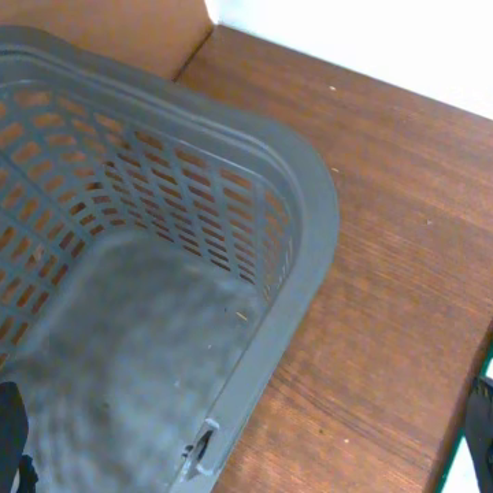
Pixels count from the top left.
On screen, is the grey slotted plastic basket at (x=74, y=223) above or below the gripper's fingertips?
Above
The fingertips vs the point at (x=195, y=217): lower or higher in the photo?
Lower
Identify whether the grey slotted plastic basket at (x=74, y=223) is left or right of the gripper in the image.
Left
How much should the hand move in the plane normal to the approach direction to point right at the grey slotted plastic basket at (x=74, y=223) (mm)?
Left: 186 mm, down: 115 mm
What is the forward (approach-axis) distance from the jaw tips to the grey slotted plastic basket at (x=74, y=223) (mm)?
About 369 mm
